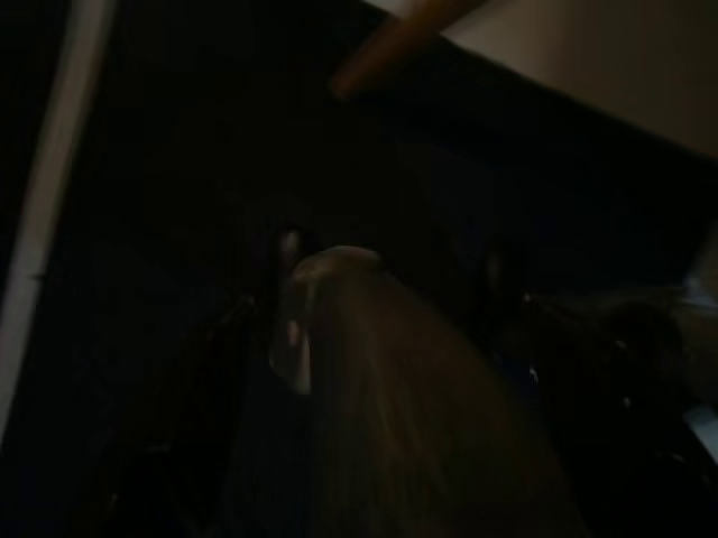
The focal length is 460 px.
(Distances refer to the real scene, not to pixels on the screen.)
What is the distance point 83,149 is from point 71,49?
0.118 meters

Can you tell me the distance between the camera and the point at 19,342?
0.563m

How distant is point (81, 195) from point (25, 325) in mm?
175

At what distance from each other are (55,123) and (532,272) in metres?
0.677

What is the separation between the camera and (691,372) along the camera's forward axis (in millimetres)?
319

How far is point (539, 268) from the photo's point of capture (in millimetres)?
707

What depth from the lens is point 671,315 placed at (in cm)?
34.5

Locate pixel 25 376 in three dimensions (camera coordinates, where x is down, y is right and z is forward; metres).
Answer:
(0.135, -0.423, 0.569)

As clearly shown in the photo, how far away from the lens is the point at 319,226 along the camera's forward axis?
2.084 feet

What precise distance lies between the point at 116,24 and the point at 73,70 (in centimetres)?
7.6

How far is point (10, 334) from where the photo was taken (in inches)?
22.03

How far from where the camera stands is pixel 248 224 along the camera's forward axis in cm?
61.8

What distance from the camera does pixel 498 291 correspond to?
678 mm

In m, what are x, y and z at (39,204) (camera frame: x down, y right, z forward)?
(-0.077, -0.394, 0.554)

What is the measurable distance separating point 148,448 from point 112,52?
631mm

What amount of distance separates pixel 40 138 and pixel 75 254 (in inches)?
5.69

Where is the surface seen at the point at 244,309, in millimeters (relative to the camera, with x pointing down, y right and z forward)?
(13, -38, 146)

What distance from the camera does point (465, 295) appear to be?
68.4 cm
